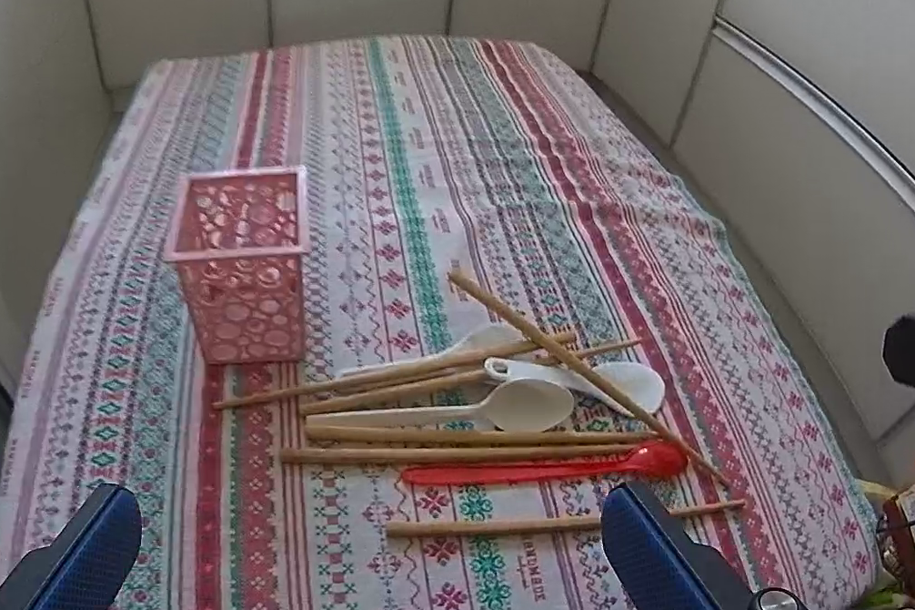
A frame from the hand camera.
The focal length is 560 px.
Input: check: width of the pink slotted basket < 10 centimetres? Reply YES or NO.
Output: YES.
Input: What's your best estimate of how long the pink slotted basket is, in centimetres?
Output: 12.1 centimetres.
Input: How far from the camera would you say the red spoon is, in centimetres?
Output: 32.2 centimetres.
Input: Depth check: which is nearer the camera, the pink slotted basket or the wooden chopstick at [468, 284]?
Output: The pink slotted basket.
